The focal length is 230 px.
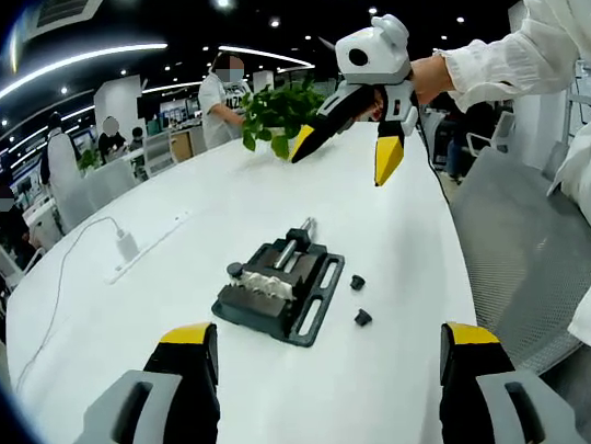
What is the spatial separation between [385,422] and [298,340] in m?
0.125

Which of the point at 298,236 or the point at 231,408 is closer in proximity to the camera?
the point at 231,408

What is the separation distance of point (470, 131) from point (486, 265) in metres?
2.473

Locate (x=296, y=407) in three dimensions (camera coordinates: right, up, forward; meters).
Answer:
(-0.006, -0.168, 0.161)

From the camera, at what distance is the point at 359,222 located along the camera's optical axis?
1.381 ft

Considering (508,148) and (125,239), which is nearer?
(125,239)

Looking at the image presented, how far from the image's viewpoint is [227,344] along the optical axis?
0.229 m

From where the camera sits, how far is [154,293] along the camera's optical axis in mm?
310

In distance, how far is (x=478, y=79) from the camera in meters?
0.190

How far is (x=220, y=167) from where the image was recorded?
2.996 ft

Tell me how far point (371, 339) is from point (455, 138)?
264.9cm

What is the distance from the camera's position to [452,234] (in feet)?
1.141

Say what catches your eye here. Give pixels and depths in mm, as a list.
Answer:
- vise (281, 288): 240 mm

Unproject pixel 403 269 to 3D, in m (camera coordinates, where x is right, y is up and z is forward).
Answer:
(0.152, -0.067, 0.298)

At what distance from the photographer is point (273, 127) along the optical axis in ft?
2.467

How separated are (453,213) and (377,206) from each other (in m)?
0.172

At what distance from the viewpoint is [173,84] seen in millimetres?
4791

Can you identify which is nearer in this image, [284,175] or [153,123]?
[284,175]
